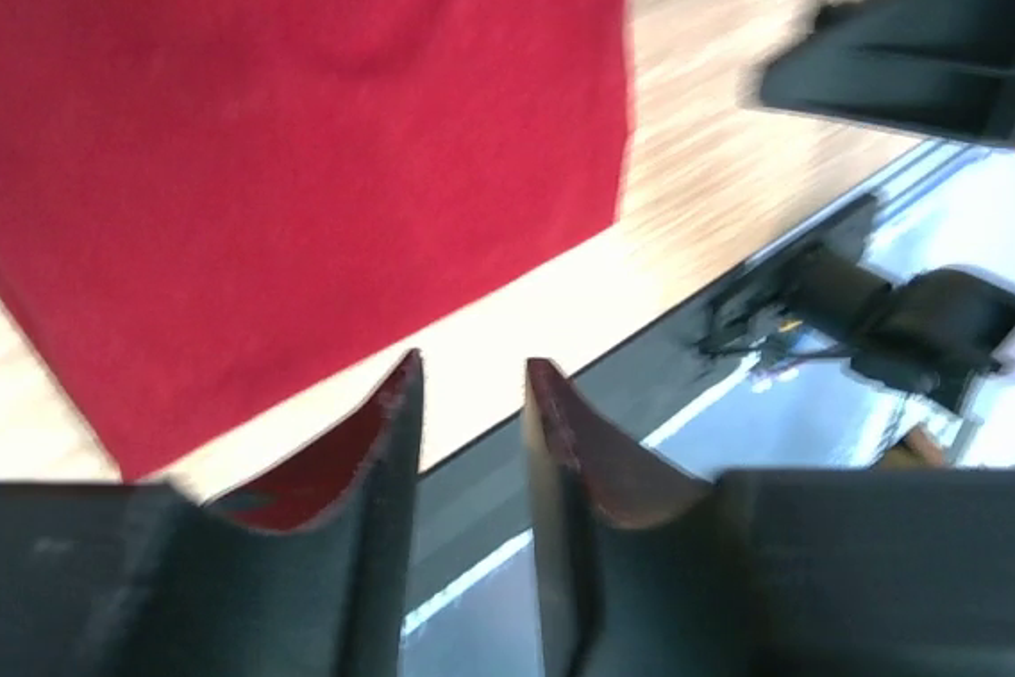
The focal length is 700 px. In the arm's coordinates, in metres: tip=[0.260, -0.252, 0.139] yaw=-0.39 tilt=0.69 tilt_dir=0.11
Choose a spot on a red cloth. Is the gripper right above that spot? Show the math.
Red cloth: at (267, 102)
Spot straight below the gripper: (270, 175)
Error right in the image ≈ 0.002 m
Error up in the image ≈ 0.025 m
Image right, in the arm's axes = (cos(yaw), sin(yaw)) = (cos(-0.39), sin(-0.39)) = (0.925, -0.380)
Image up, in the arm's axes = (-sin(yaw), cos(yaw)) = (0.380, 0.925)
Move = error right * image right + error up * image up = 0.002 * (0.925, -0.380) + 0.025 * (0.380, 0.925) = (0.011, 0.022) m
New position = tip + move = (0.260, -0.252) + (0.011, 0.022) = (0.271, -0.230) m
Length of the move = sqrt(0.011^2 + 0.022^2) = 0.025 m
Lined up (within 0.02 m)? 0.025 >= 0.02, so no
